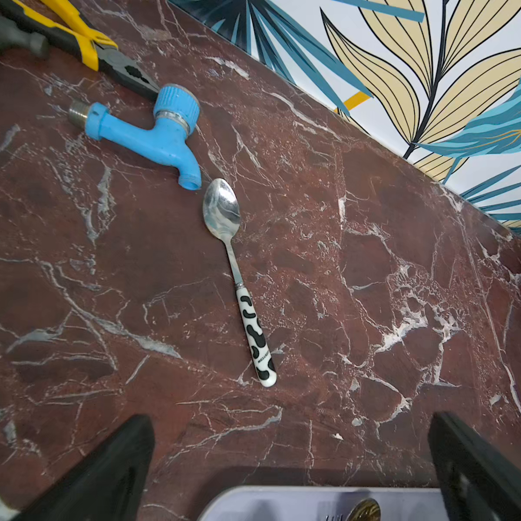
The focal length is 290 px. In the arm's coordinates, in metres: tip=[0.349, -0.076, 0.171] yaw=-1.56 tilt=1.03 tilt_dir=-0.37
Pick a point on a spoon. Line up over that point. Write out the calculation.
Spoon: pixel (220, 207)
Going straight down, the gripper lands at: (177, 416)
Gap right in the image ≈ 0.008 m
Gap up in the image ≈ 0.162 m
Image right, in the arm's axes = (cos(yaw), sin(yaw)) = (cos(-1.56), sin(-1.56)) = (0.011, -1.000)
Image up, in the arm's axes = (-sin(yaw), cos(yaw)) = (1.000, 0.011)
Move = gap right × image right + gap up × image up = 0.008 × (0.011, -1.000) + 0.162 × (1.000, 0.011) = (0.162, -0.006) m
New position = tip + move = (0.349, -0.076) + (0.162, -0.006) = (0.511, -0.082) m
Length of the move = √(0.162² + (-0.006)²) = 0.162 m
Lined up to begin with (within 0.02 m)? 0.162 ≥ 0.02, so no
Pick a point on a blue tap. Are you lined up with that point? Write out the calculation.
Blue tap: pixel (157, 143)
Going straight down, the gripper lands at: (177, 416)
Gap right in the image ≈ -0.056 m
Gap up in the image ≈ 0.201 m
Image right, in the arm's axes = (cos(yaw), sin(yaw)) = (cos(-1.56), sin(-1.56)) = (0.011, -1.000)
Image up, in the arm's axes = (-sin(yaw), cos(yaw)) = (1.000, 0.011)
Move = gap right × image right + gap up × image up = -0.056 × (0.011, -1.000) + 0.201 × (1.000, 0.011) = (0.200, 0.058) m
New position = tip + move = (0.349, -0.076) + (0.200, 0.058) = (0.549, -0.018) m
Length of the move = √(0.200² + 0.058²) = 0.208 m
Lined up (within 0.02 m)? 0.208 ≥ 0.02, so no
